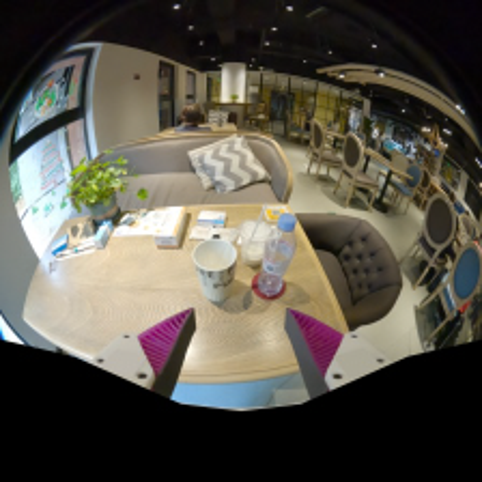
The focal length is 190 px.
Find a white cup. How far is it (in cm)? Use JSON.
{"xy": [214, 259], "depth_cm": 41.9}
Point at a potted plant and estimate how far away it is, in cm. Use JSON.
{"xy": [93, 183], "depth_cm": 48.6}
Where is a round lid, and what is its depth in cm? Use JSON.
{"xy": [287, 222], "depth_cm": 30.3}
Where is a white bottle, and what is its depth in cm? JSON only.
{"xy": [280, 248], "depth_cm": 32.9}
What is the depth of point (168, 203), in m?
1.163
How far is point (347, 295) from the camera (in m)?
0.767
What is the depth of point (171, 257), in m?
0.532
